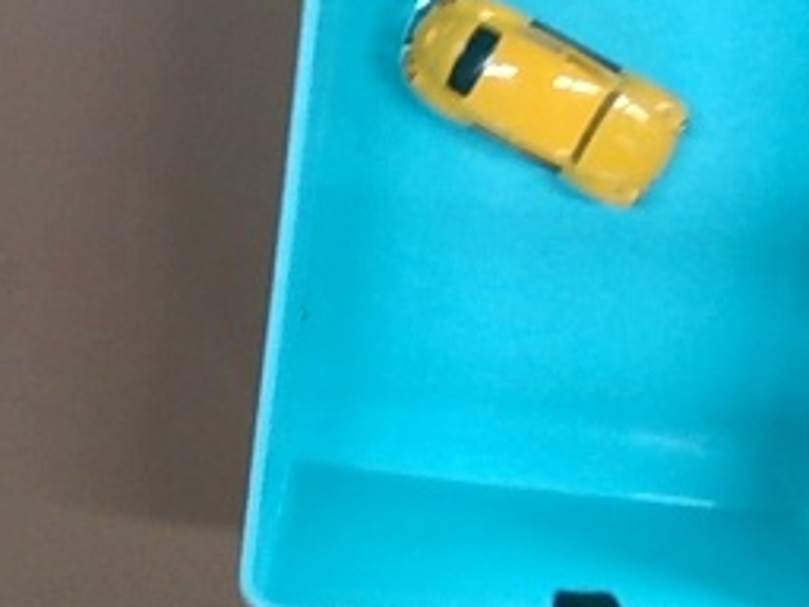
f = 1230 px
The yellow beetle car at (538,96) — how wide is it in reality?
Answer:
4.4 centimetres
how far away is the turquoise bin at (592,557) from the camera in this shot
Answer:
45.7 centimetres
How long is the yellow beetle car at (538,96), as best you can tell?
Answer:
10.5 centimetres
